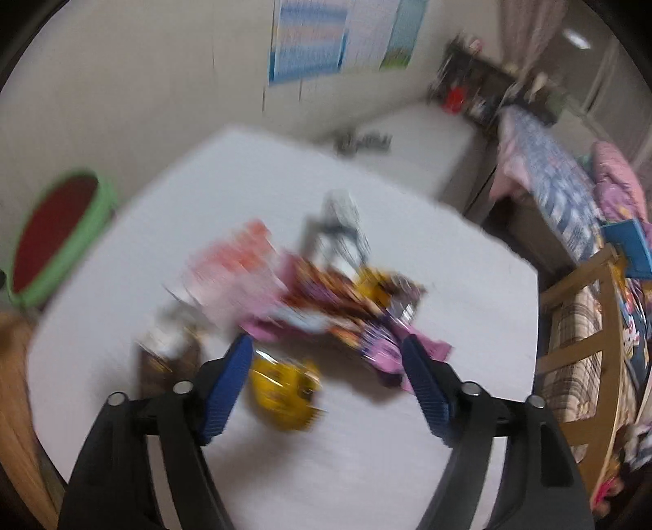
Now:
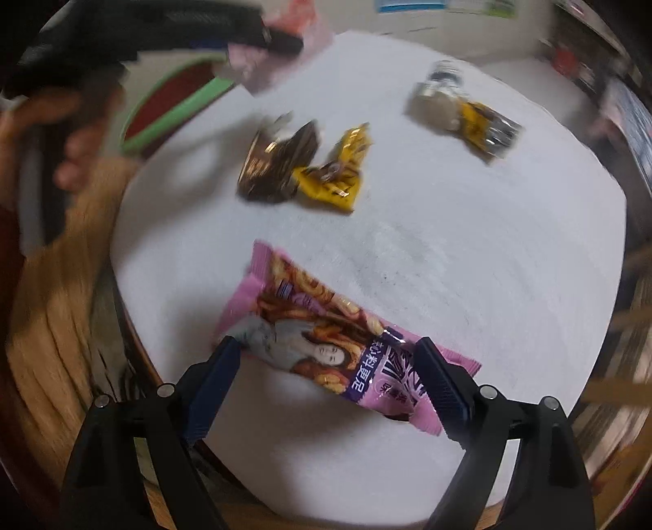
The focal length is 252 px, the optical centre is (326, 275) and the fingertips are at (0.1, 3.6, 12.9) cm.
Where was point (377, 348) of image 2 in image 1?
out of view
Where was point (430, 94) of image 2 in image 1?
[322, 268]
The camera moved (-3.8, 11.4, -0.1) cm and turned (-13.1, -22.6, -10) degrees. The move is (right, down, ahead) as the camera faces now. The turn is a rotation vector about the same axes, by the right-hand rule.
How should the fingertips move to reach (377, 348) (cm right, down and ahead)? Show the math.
Same point in image 1: out of view, so can't triangulate
Depth ≈ 14.2 cm
Right of the camera ≈ 3.0 cm
Down from the camera ≈ 4.3 cm
Offset = (right, down, depth) - fingertips = (3.0, 4.3, 14.2) - (0.1, 3.6, 12.9) = (2.9, 0.7, 1.3) cm
Would closing now pinch that exact spot? maybe
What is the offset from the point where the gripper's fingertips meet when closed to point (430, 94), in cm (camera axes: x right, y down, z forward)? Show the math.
Same point in image 1: (322, 268)
Lens distortion: too large to triangulate
Depth ≈ 18.3 cm
Right of the camera ≈ 10.1 cm
Down from the camera ≈ -17.6 cm
Offset = (right, down, depth) - fingertips = (10.1, -17.6, 18.3) - (0.1, 3.6, 12.9) = (10.0, -21.2, 5.4) cm
Would closing now pinch that exact spot? no
